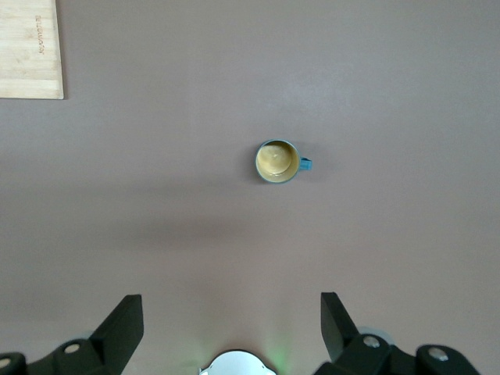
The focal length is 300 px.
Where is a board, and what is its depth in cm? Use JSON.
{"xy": [30, 54], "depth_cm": 61.0}
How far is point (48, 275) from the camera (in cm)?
70.9
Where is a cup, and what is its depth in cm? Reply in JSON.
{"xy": [278, 160], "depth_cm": 63.7}
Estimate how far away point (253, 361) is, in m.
0.716
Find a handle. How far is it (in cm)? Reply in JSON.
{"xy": [306, 164], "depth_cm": 62.2}
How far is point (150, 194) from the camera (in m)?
0.666
